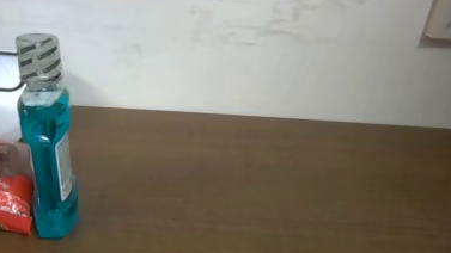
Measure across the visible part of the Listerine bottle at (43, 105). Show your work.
True size ≈ 17.6 cm
Endpoints: (37, 34), (56, 236)
Size in the image = √((56 − 37)² + (236 − 34)²) = 203 px
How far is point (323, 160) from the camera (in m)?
0.517
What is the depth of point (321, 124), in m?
0.620
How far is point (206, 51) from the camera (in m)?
0.590
